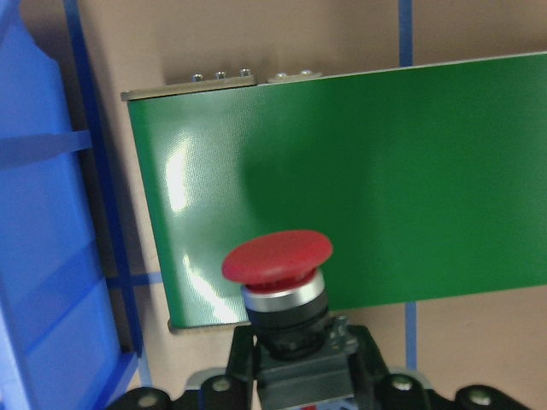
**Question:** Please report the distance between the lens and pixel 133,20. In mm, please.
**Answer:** Pixel 133,20 lies at roughly 285 millimetres from the camera.

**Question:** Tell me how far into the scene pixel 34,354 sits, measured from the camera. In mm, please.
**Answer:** In camera coordinates, pixel 34,354 has a depth of 221 millimetres.

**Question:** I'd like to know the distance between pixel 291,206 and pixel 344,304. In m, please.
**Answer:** The estimated distance from pixel 344,304 to pixel 291,206 is 0.077 metres.

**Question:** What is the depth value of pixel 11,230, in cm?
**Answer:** The distance between the lens and pixel 11,230 is 21.2 centimetres.

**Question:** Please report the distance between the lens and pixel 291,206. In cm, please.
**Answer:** Along the camera's viewing axis, pixel 291,206 is 25.1 centimetres out.

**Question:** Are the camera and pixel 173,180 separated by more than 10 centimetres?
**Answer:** yes

